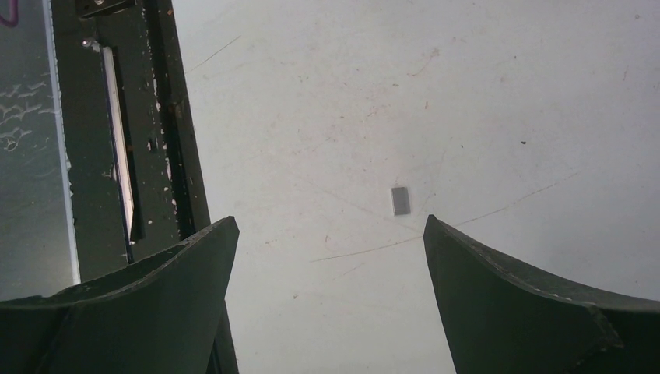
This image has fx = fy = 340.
* **distance camera to the spot at 630,287:** 11.3 inches
* **shallower of the black rail at 173,140 and the spot at 195,241:** The spot at 195,241
* **the spot at 413,284 vs the spot at 84,192 farther:** The spot at 84,192
* **point-to-point distance the spot at 195,241–the black rail at 173,140:** 11.7 inches
* **measured depth of the spot at 317,91:** 13.8 inches
* **distance from camera to the spot at 254,55:** 14.4 inches
* **distance camera to the spot at 242,58:** 14.5 inches
